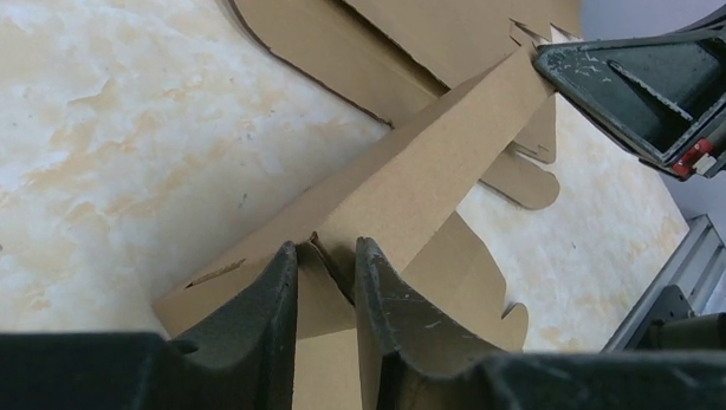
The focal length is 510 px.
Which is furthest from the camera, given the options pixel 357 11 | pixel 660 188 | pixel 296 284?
pixel 660 188

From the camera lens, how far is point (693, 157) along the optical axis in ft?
0.846

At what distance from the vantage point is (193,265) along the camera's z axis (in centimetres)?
25.6

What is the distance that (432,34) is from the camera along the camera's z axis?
451mm

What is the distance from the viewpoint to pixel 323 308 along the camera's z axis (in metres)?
0.157

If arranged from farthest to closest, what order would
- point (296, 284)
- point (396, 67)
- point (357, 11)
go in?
point (396, 67)
point (357, 11)
point (296, 284)

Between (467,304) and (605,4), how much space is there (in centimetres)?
56.2

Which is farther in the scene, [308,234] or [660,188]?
[660,188]

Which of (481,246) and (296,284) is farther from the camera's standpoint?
(481,246)

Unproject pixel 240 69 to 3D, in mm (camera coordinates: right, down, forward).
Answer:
(-78, -86, 316)

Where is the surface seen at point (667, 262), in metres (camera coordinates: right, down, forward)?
(0.347, 0.066, 0.607)

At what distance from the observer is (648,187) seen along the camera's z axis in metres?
0.650

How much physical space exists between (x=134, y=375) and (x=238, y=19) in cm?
33.2

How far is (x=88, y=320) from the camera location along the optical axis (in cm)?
21.7

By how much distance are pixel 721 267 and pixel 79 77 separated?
2.546 feet

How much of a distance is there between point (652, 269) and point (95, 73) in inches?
22.51

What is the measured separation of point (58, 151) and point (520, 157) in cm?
38.5

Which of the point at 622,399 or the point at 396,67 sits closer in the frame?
the point at 622,399

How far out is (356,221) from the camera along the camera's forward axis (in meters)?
0.159

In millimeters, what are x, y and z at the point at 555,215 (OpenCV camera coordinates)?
(178, 10, 489)

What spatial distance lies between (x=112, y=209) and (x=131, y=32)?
0.107m

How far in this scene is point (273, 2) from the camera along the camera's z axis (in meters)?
0.348

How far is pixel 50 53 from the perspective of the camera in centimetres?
24.4
